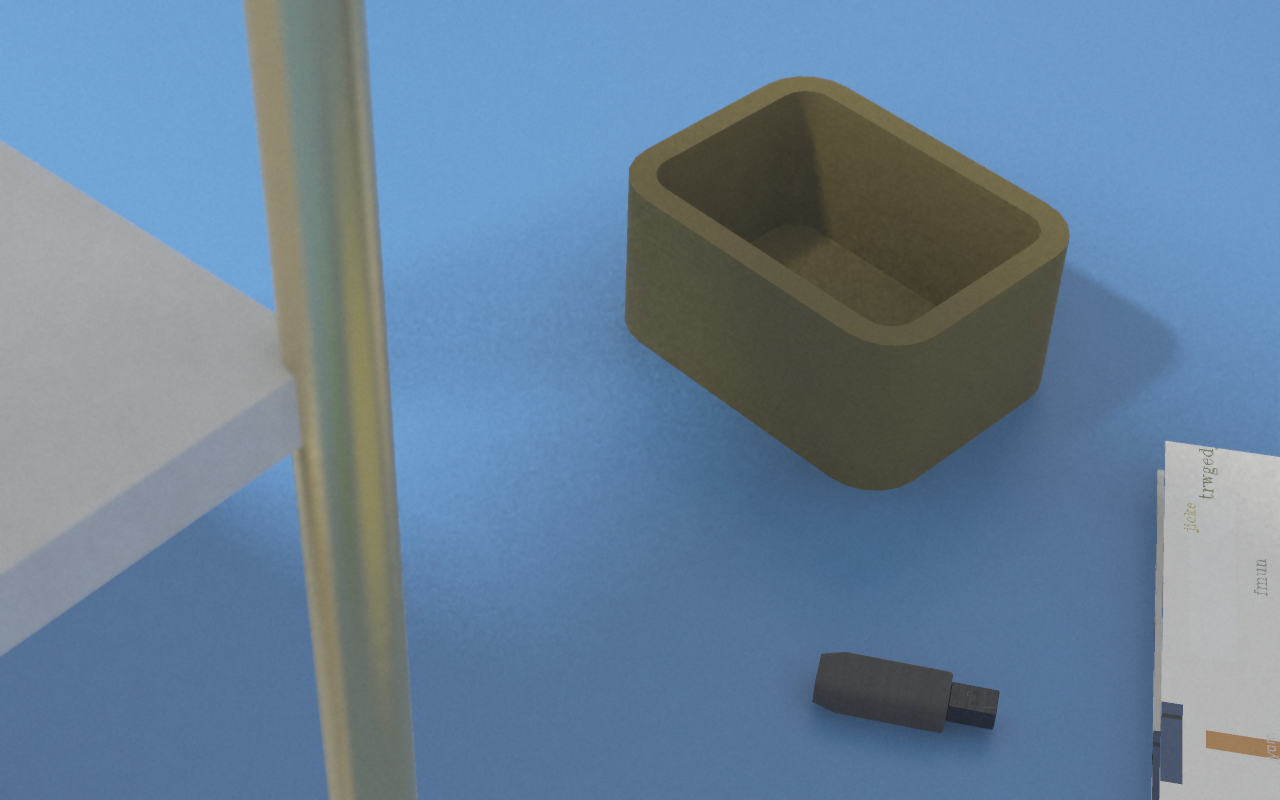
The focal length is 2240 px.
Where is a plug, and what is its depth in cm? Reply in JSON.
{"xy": [900, 693], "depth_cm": 55.3}
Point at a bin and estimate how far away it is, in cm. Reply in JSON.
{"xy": [863, 248], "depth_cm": 69.1}
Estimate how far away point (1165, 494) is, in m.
0.607
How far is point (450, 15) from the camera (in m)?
0.795
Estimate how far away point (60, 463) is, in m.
0.284
